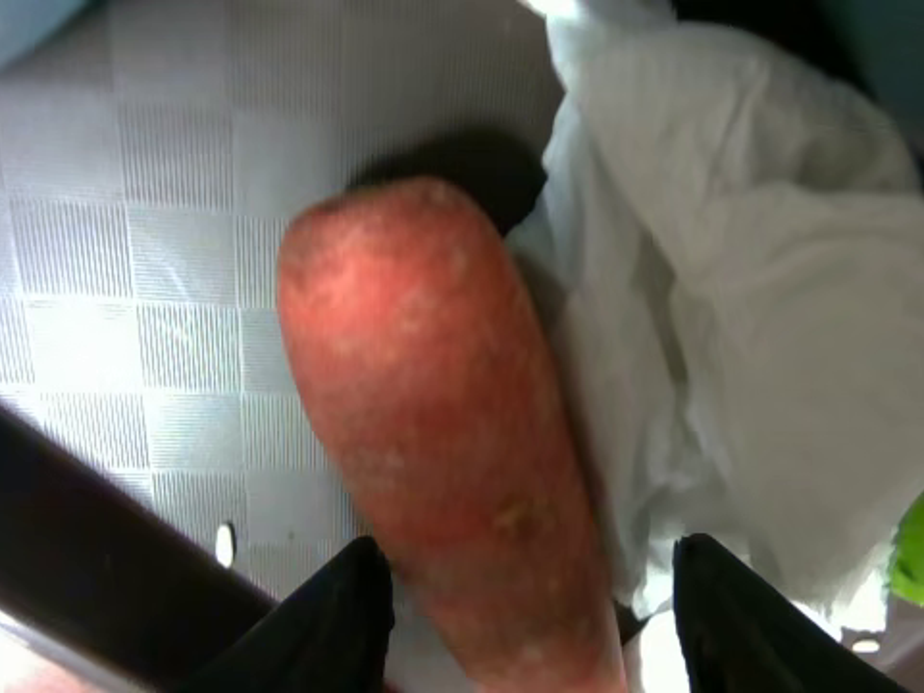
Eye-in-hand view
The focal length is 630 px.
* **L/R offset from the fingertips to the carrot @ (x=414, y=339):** 1.1 cm to the left
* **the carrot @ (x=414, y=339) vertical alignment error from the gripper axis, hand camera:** 4.4 cm up
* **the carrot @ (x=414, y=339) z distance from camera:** 6.5 cm
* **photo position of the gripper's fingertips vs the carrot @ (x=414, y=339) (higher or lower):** lower
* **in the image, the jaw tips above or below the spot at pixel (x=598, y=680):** above
